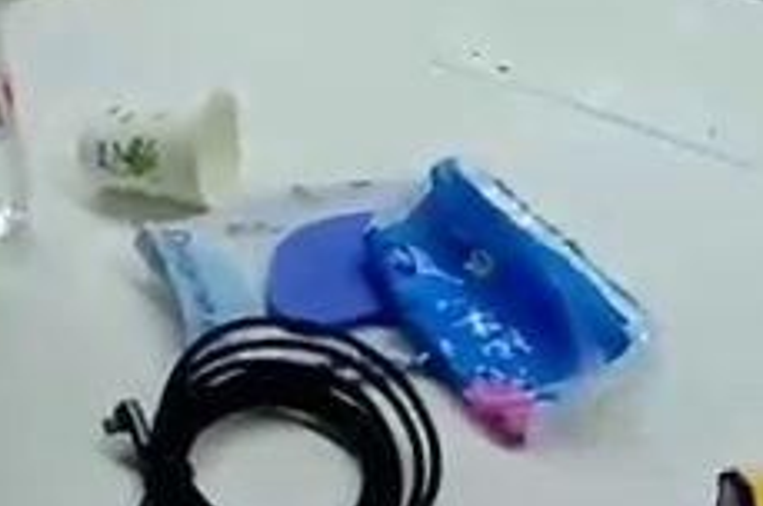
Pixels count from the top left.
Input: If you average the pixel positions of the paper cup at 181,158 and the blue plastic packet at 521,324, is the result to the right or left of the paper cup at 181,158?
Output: Right.
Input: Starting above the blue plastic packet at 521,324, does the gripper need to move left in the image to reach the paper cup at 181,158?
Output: Yes.
